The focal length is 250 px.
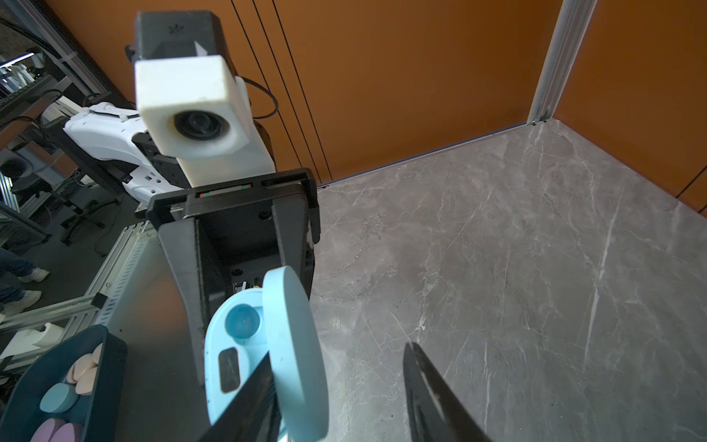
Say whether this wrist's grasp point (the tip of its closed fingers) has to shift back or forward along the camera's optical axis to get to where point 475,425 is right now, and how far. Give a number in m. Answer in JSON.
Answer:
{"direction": "back", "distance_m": 0.035}

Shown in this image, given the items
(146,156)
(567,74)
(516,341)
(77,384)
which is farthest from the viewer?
(567,74)

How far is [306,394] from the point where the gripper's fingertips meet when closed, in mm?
20

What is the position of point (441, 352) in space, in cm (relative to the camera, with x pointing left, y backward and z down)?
(-14.8, -38.2, 20.0)

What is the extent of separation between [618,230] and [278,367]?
2.036ft

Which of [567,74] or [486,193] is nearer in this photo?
[486,193]

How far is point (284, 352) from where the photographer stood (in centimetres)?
7.7

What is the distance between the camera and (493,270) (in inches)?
17.42

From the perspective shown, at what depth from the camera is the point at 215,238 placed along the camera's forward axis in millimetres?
157

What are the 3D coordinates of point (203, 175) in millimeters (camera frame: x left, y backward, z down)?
(86, -151, -22)

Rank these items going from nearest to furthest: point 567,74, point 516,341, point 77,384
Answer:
point 516,341 → point 77,384 → point 567,74

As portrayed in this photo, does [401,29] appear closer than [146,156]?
No

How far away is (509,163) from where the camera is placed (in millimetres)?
595

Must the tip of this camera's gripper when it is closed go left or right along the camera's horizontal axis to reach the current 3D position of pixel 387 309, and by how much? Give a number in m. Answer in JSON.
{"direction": "right", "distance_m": 0.076}

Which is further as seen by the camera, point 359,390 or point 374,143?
point 374,143

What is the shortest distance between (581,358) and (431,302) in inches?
7.98

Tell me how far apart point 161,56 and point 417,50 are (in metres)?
0.595

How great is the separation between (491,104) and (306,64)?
0.499 metres

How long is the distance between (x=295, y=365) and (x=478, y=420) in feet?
1.232

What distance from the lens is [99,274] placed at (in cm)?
67.5

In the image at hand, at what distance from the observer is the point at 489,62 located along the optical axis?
59.6 cm

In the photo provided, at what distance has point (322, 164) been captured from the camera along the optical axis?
0.722 m

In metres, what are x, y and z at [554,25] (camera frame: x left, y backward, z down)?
(-0.479, -0.567, -0.403)

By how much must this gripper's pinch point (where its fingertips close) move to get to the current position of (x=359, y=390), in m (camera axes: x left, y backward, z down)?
(-0.022, -0.281, 0.200)

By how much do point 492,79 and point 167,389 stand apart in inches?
36.92

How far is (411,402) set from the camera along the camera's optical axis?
0.086 meters

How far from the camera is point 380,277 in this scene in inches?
19.09
